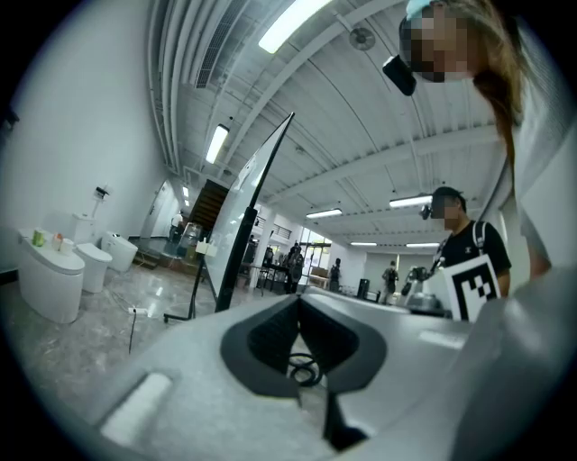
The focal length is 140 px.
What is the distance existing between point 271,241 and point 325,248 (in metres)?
1.891

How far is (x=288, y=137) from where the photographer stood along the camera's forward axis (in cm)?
187.4

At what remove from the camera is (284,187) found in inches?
134.50

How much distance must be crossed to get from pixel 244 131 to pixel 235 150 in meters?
0.742

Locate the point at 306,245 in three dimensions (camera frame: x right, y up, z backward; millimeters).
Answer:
(441, -567, -4584)

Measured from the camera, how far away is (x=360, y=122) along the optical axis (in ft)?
4.373

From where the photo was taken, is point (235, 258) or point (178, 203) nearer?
point (235, 258)

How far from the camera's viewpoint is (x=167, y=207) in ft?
12.492

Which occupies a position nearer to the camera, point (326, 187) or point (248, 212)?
point (248, 212)

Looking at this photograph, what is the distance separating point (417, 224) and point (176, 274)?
6.447 meters

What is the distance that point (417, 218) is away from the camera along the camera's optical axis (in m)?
2.885

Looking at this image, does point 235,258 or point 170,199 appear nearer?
point 235,258

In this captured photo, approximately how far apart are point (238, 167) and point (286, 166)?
121.4 centimetres

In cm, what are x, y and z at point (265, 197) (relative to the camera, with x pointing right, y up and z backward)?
(-86.7, 98.2, -417.1)

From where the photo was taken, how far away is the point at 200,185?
13.332 feet

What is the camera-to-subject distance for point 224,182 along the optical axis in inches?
135.68

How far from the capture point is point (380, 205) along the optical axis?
2.961 meters
